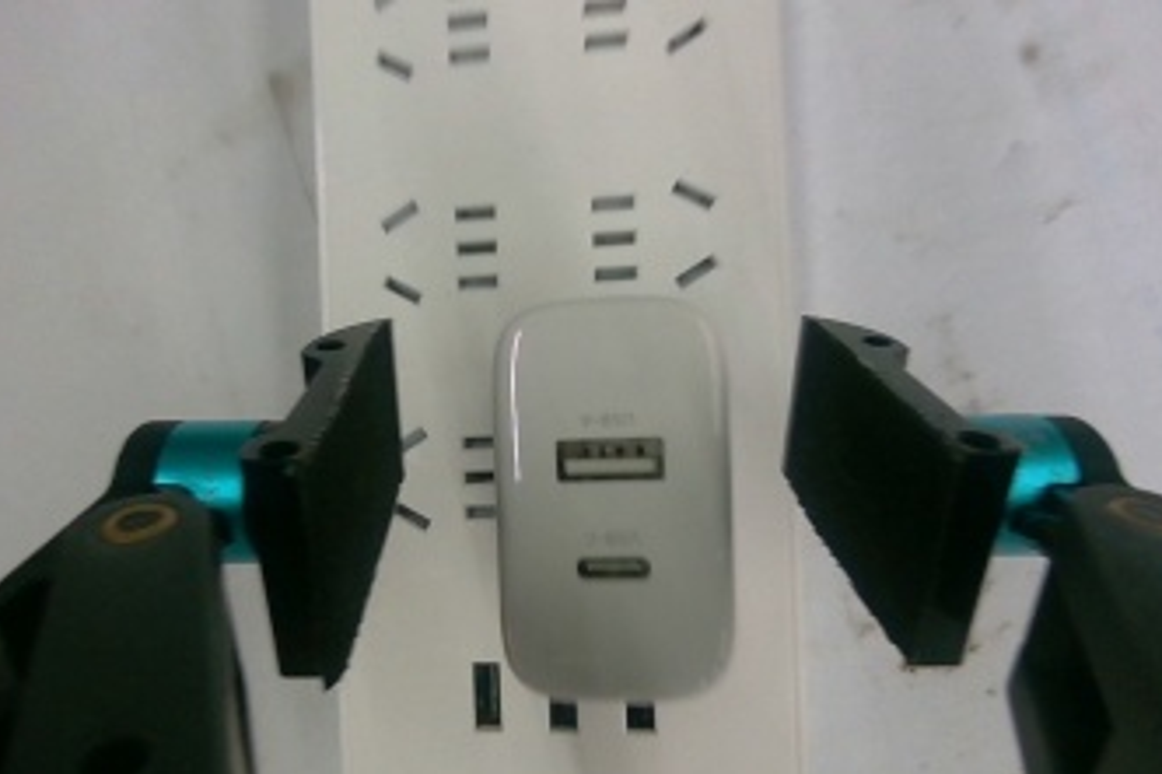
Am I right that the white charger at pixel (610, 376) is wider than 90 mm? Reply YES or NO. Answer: NO
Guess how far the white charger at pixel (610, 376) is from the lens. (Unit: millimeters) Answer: 127
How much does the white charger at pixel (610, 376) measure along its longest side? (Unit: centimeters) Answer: 6.7
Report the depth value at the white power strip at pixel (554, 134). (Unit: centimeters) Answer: 13.8
